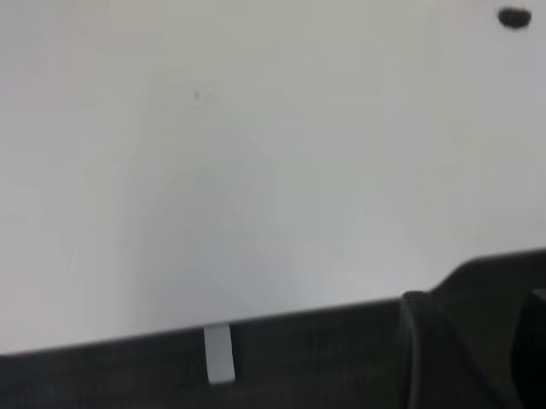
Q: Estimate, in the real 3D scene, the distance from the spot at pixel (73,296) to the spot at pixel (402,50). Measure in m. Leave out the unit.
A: 0.403
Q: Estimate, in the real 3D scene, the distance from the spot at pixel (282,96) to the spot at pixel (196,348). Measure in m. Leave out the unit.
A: 0.864
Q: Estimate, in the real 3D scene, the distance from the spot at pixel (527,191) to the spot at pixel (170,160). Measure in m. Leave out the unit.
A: 0.341
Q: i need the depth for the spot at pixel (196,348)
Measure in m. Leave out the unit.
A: 1.247
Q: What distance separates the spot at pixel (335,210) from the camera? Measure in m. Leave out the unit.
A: 0.491
